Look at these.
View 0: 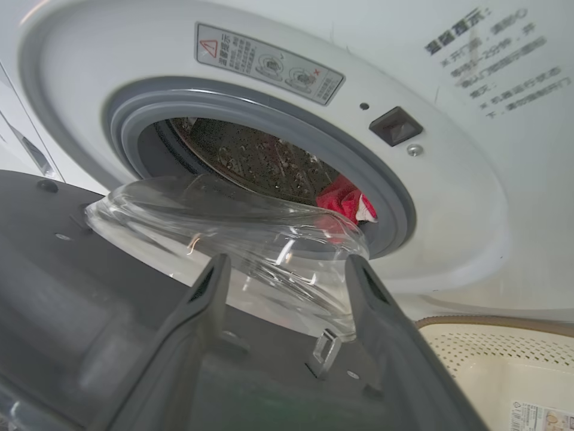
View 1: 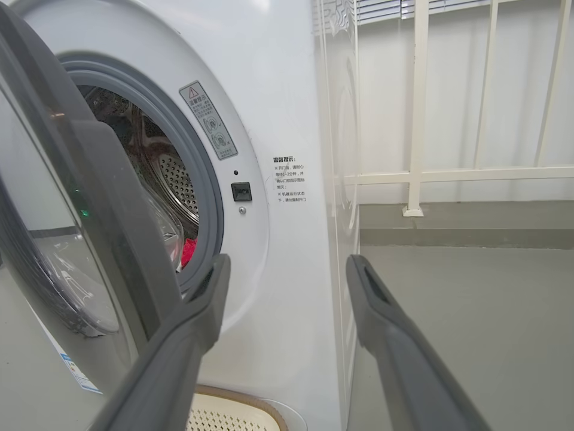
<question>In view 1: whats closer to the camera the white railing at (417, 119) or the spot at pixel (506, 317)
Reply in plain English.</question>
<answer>The spot at pixel (506, 317) is closer to the camera.</answer>
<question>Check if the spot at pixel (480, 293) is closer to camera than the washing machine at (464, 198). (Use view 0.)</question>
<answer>no</answer>
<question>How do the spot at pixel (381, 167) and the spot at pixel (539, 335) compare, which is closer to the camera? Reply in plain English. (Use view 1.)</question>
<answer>The spot at pixel (539, 335) is closer.</answer>
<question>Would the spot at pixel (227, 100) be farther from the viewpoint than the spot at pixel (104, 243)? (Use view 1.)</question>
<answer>yes</answer>
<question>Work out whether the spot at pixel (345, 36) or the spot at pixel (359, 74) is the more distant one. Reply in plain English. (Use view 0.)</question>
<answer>The spot at pixel (359, 74) is deeper.</answer>
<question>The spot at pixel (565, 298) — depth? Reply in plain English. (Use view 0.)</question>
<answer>Maybe 10.1 in.</answer>
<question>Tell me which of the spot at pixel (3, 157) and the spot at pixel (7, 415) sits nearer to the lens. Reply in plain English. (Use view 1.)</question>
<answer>The spot at pixel (3, 157), by the look of it.</answer>
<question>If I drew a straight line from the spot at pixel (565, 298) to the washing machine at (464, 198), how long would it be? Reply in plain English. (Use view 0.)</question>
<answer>Best guess: 6.4 in.</answer>
